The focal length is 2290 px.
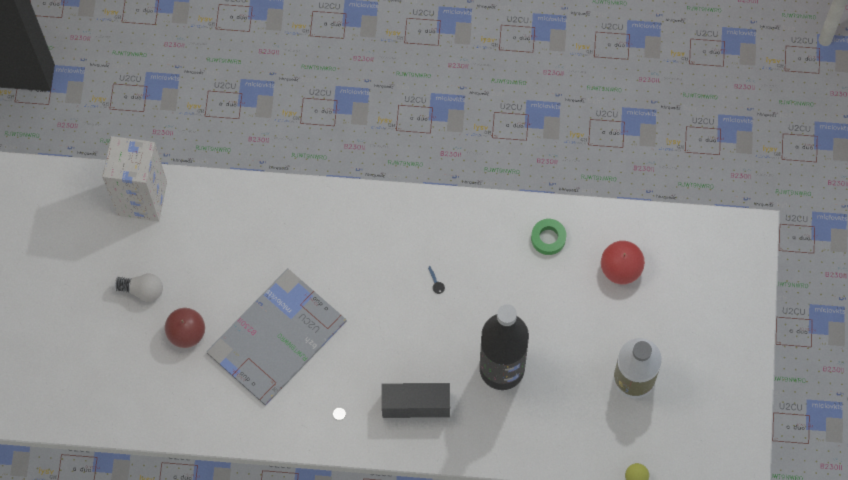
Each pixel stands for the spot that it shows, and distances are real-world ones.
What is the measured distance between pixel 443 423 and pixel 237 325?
1.257ft

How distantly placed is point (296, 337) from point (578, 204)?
0.534 metres

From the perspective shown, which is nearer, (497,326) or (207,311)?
(497,326)

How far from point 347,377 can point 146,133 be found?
3.896 feet

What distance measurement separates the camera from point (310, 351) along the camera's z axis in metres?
3.817

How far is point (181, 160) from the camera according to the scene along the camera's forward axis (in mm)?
4790

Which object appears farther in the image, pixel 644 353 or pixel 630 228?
pixel 630 228

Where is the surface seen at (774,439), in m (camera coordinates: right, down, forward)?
(0.702, 0.399, 4.581)

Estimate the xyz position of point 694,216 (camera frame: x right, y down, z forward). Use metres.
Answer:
(0.461, -0.040, 3.903)

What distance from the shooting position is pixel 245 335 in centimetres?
382.7

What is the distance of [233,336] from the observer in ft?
12.553

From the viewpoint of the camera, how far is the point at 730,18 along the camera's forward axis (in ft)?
16.044

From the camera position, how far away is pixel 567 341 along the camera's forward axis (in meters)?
3.830

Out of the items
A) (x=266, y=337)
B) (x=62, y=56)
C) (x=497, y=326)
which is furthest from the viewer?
(x=62, y=56)

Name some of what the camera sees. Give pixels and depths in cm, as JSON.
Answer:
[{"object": "ball", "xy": [637, 472], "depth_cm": 371.4}, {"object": "book", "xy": [276, 336], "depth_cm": 382.6}]

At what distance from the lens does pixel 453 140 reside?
15.750 feet

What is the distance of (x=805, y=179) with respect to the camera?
4.766 m

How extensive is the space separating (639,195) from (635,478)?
45.40 inches
